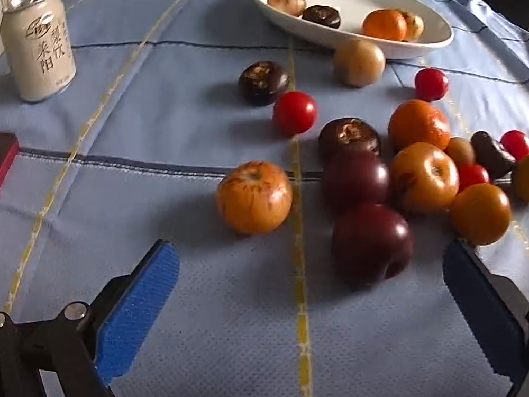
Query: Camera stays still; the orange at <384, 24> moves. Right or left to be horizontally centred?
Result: left
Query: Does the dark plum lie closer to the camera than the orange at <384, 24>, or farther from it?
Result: closer
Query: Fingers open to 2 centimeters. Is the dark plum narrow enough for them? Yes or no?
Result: no
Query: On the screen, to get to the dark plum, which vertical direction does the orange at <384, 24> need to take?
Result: down
